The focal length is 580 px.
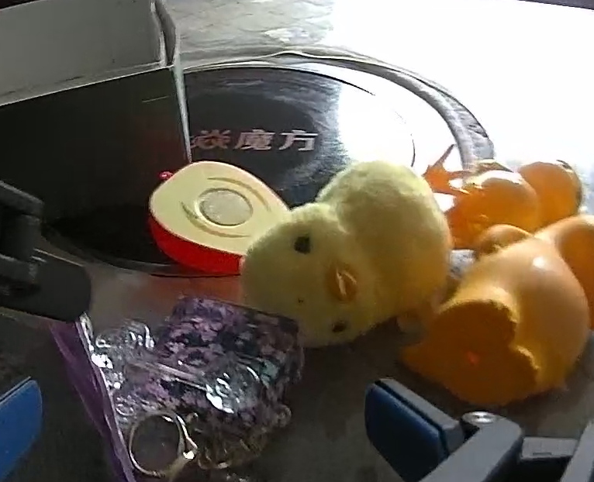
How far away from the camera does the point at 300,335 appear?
17.5cm

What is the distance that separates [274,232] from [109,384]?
0.228 ft

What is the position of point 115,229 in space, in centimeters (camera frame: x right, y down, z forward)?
(-8.5, -0.5, 26.2)

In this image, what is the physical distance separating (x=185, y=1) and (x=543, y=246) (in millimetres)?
522

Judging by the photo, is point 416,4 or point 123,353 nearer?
point 123,353

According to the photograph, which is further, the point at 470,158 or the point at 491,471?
the point at 470,158

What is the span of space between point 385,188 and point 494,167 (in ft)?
0.24

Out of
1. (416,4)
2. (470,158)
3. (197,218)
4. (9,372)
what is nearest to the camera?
(9,372)

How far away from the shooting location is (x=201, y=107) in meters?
0.37

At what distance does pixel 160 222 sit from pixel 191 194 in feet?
0.07

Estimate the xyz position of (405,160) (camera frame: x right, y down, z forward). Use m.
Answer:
(0.059, -0.043, 0.308)

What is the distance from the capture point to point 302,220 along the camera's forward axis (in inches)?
7.11

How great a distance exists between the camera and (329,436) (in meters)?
0.17

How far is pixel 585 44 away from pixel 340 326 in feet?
1.44

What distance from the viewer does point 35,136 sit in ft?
0.76

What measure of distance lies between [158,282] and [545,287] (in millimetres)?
151

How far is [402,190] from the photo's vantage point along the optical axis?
183 millimetres

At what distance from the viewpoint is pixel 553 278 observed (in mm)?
159

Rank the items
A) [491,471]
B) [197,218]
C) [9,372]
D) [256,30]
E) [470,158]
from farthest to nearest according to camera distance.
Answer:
[256,30] > [470,158] > [197,218] > [9,372] > [491,471]

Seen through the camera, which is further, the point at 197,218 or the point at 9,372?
the point at 197,218

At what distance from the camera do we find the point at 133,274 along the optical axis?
0.778ft

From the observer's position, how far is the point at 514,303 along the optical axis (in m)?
0.15

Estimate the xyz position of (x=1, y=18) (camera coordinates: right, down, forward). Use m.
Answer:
(-0.208, -0.164, 0.354)
